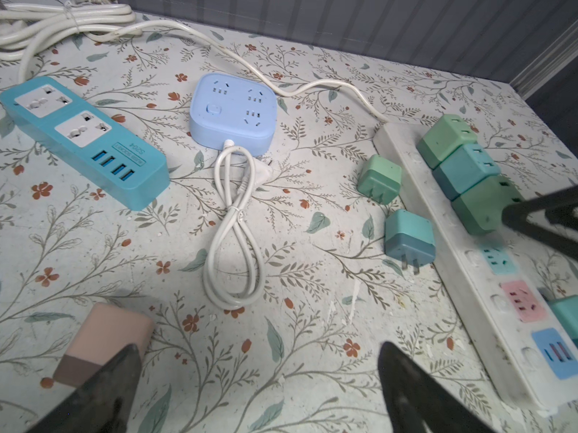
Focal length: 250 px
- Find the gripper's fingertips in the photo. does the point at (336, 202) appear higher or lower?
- Higher
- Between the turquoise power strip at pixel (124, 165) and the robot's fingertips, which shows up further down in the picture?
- The robot's fingertips
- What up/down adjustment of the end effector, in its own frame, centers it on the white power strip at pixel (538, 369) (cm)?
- 10.6 centimetres down
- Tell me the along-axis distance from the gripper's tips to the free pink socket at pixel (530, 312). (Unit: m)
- 0.101 metres
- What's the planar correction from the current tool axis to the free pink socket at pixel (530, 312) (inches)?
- 10.0 inches to the right; 3.4 inches down
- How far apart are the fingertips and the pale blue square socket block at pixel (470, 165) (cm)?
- 29.0 centimetres
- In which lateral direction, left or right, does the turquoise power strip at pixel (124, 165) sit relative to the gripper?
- Left
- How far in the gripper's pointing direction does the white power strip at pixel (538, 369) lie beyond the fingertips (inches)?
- 2.5 inches
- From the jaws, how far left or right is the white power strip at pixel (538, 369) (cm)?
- 23.1 centimetres to the right
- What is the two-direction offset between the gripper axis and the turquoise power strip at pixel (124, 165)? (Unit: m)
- 0.116 metres to the left; 0.030 metres up
